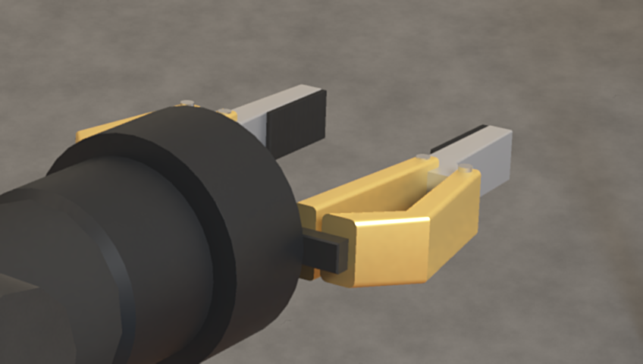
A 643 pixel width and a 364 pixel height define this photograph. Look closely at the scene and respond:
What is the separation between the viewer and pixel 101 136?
0.69 meters

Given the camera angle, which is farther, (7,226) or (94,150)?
(94,150)

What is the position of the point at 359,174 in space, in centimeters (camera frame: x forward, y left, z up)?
(244.4, -3.8, 0.8)

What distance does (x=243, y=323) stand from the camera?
2.282ft

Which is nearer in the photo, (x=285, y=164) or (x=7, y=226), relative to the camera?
(x=7, y=226)

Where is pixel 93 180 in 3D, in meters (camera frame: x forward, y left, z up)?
(0.669, 0.062, 0.001)

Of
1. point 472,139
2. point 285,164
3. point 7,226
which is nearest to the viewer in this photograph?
point 7,226

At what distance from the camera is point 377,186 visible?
733 millimetres

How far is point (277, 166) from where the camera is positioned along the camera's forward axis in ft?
2.31

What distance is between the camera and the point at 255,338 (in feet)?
7.26

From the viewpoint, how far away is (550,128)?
2.52 meters

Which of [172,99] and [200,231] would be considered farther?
[172,99]

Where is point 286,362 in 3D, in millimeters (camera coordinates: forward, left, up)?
(2184, 32, -161)

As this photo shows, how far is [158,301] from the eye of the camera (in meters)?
0.66

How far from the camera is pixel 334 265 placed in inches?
27.72

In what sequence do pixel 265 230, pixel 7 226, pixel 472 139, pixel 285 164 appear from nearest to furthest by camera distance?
pixel 7 226, pixel 265 230, pixel 472 139, pixel 285 164

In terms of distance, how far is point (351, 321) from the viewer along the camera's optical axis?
2236 millimetres

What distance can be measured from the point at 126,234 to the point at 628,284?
5.492 feet

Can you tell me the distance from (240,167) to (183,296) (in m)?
0.04

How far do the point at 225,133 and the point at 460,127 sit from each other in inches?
71.96

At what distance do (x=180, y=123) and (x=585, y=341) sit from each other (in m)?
1.55

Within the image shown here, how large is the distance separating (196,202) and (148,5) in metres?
2.06

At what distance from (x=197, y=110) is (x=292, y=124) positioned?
0.11 m
